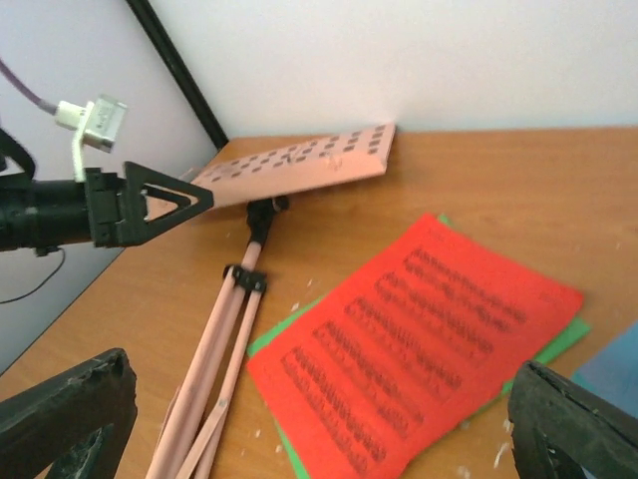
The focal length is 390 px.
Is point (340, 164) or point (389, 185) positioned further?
point (389, 185)

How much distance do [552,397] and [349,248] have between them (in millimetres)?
446

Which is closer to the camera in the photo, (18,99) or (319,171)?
(319,171)

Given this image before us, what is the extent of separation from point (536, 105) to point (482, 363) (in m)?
0.39

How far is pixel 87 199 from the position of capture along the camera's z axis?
0.30 m

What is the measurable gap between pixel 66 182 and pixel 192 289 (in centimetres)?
28.6

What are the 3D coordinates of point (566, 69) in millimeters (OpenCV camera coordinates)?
(323, -219, 501)

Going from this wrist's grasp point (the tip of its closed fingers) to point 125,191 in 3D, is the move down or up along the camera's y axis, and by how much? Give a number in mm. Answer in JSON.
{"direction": "up", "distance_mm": 69}

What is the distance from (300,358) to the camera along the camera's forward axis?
1.401 ft

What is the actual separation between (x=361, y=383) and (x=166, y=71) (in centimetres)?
78.0

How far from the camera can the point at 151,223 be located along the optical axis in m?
0.32

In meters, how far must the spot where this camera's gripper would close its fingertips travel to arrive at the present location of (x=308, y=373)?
0.34

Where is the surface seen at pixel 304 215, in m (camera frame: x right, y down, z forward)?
(-0.022, -0.035, 0.613)

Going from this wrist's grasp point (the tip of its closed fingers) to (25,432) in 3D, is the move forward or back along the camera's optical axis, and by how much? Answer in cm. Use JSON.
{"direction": "back", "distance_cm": 3.6}

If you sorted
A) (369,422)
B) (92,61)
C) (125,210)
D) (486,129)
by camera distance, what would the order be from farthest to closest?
(92,61) > (486,129) > (369,422) > (125,210)

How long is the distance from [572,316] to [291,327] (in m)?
0.29

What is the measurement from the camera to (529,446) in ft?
0.29

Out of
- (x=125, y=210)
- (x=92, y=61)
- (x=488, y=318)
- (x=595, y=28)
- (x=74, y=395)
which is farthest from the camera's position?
(x=92, y=61)

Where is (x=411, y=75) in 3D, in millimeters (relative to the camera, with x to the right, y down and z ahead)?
(145, -254, 609)

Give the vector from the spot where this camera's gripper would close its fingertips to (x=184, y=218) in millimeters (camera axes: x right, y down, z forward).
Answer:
(-116, -49, 240)

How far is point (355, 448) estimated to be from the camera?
344 mm

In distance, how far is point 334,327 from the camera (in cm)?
44.1

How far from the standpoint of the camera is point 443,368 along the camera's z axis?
36.9 cm

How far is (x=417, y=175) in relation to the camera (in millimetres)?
587

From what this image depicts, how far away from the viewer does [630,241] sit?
39.4 cm

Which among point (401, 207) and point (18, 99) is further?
point (18, 99)
